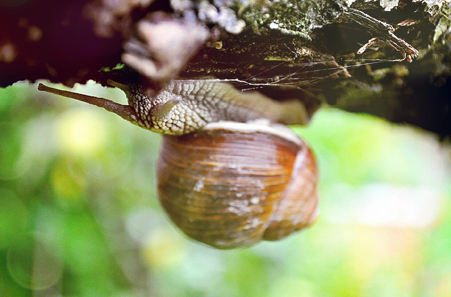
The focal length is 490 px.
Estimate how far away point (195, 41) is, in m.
0.073
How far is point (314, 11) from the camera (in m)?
0.078
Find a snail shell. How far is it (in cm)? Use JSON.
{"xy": [238, 183], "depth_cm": 11.2}
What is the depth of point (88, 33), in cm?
7.0
